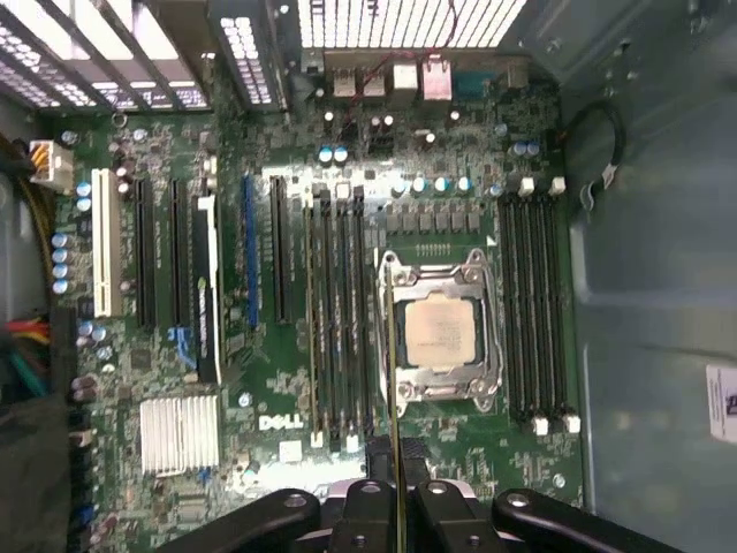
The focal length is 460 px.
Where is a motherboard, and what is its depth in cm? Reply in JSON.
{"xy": [278, 277], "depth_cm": 27.9}
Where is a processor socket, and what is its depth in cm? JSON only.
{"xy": [443, 334], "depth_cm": 28.2}
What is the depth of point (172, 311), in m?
0.276
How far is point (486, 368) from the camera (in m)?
0.284
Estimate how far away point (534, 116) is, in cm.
30.0
